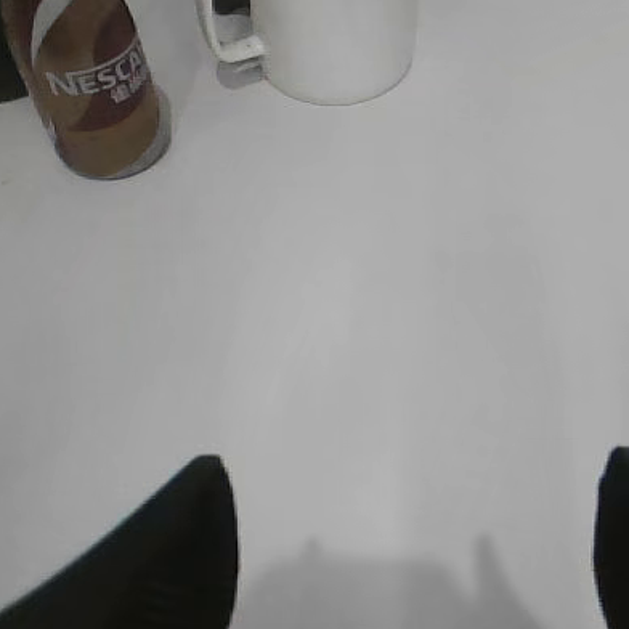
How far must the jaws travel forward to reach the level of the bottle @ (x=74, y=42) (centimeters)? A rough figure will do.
26

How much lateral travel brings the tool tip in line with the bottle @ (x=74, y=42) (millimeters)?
left 138

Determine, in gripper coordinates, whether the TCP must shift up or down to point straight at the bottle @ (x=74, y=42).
up

